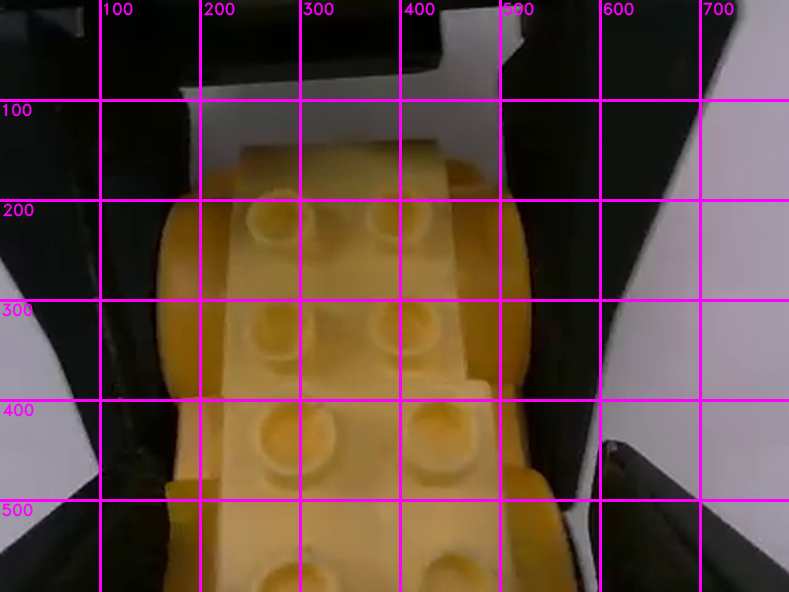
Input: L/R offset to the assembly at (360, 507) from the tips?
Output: 0.2 centimeters left.
